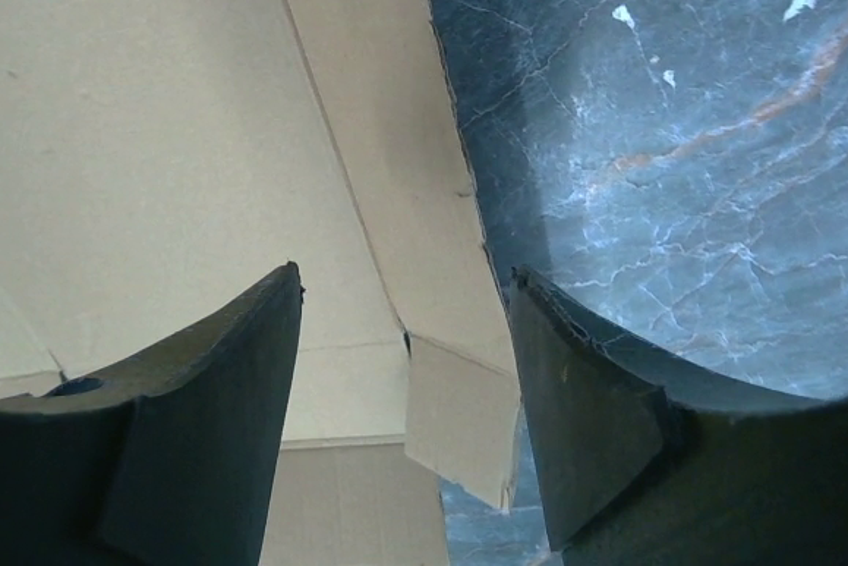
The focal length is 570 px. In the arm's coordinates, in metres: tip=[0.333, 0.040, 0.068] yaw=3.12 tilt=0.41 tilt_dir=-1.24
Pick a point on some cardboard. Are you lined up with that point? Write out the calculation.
Cardboard: at (196, 96)
Where the gripper would land: (429, 179)
Offset right in the picture: about -0.083 m
Offset up in the picture: about 0.026 m
Picture right, in the arm's axes = (cos(yaw), sin(yaw)) = (cos(3.12), sin(3.12)) = (-1.000, 0.022)
Picture up, in the arm's axes = (-sin(yaw), cos(yaw)) = (-0.022, -1.000)
Move = offset right * picture right + offset up * picture up = -0.083 * (-1.000, 0.022) + 0.026 * (-0.022, -1.000) = (0.082, -0.028) m
New position = tip + move = (0.333, 0.040) + (0.082, -0.028) = (0.415, 0.012) m
Distance to move = sqrt(0.082^2 + (-0.028)^2) = 0.087 m
Lined up (within 0.02 m)? 0.087 >= 0.02, so no
